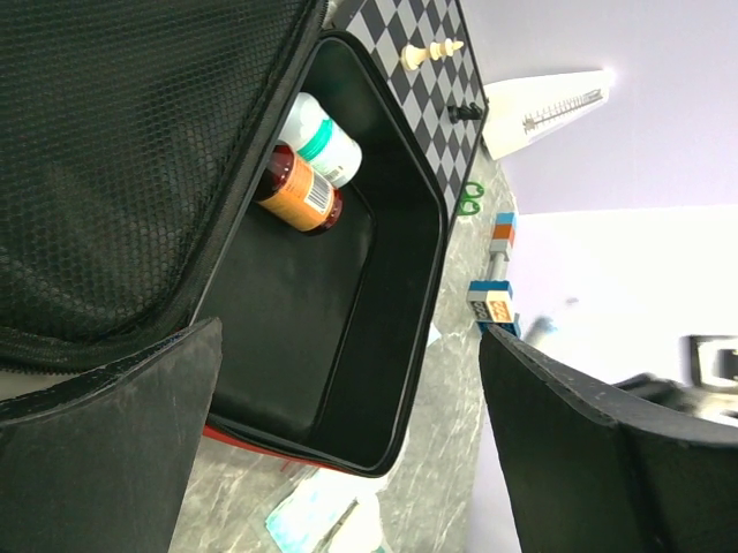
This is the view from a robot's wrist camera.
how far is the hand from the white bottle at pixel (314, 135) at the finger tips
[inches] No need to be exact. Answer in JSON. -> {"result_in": 8}
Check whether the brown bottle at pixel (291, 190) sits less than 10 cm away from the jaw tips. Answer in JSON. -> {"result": false}
